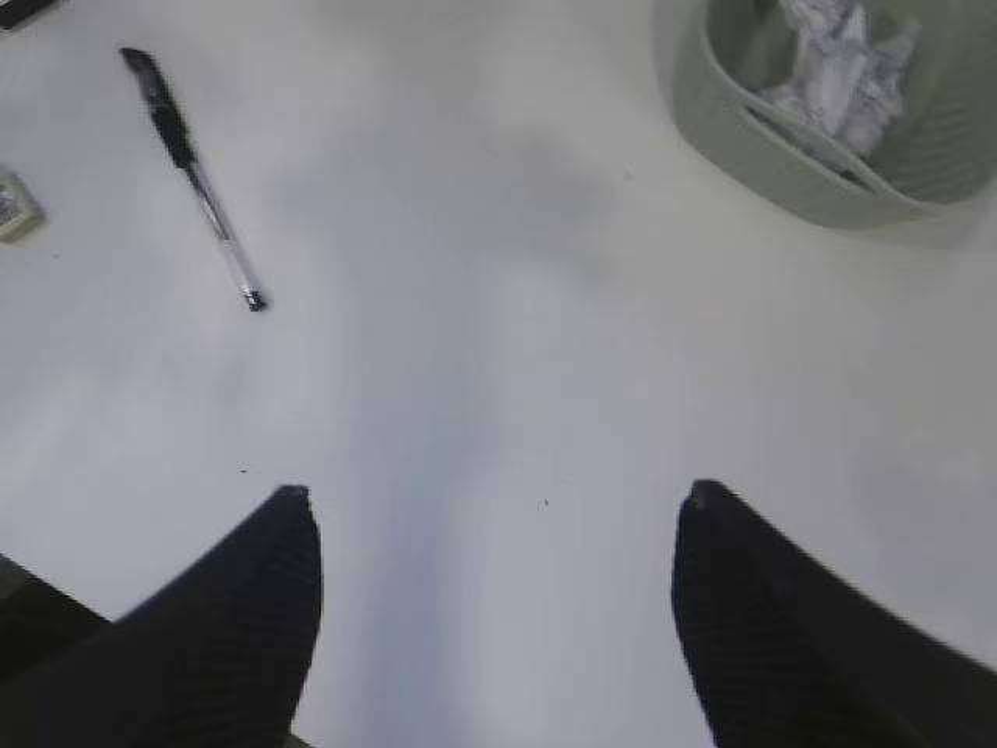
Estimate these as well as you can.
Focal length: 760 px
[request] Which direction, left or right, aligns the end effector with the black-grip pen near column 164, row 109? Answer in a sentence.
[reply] I'm going with left.
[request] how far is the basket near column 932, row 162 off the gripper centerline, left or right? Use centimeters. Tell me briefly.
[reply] 22.3cm to the right, approximately.
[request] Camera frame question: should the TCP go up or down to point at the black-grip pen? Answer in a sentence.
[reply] I'd say up.
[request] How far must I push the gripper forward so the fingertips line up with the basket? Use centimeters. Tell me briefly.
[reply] Close to 28.0cm.
